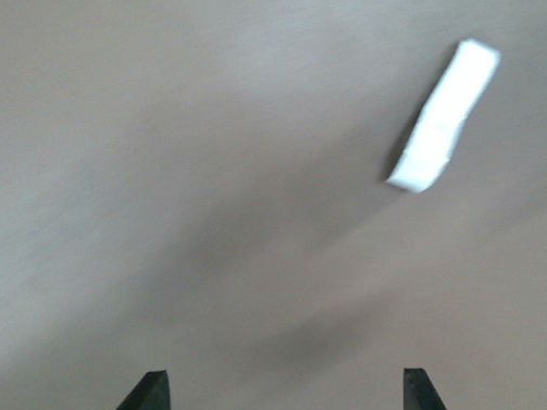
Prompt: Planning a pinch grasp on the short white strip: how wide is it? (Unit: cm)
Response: 2.2 centimetres

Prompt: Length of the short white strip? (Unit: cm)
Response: 7.5 centimetres

